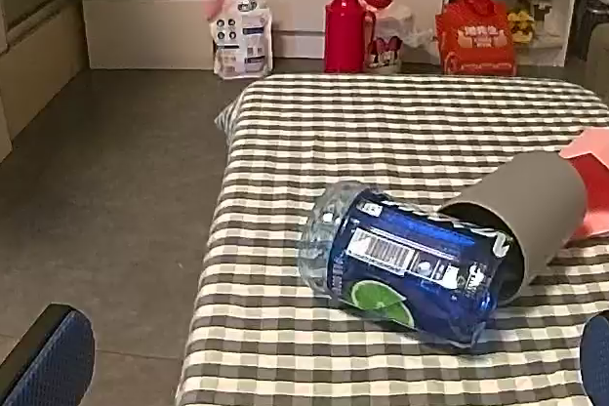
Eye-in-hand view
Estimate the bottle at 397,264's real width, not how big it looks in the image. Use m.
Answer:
0.065
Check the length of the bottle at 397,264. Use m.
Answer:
0.117
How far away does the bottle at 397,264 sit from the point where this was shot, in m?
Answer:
0.311
